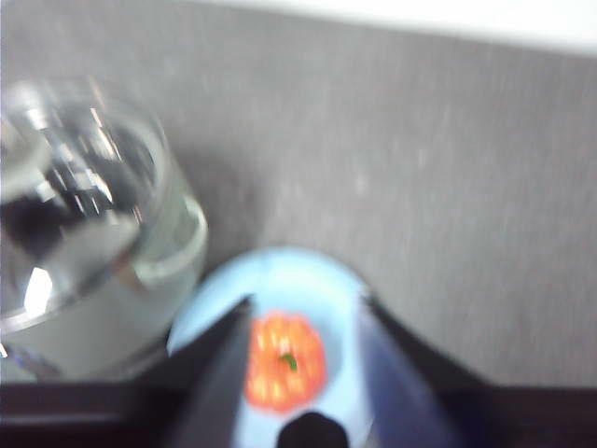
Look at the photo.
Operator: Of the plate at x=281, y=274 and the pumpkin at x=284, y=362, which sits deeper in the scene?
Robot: plate
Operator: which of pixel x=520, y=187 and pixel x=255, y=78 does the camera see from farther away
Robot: pixel x=255, y=78
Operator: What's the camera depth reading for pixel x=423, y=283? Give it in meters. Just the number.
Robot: 0.433
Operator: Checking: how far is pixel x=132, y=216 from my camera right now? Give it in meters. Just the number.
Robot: 0.480
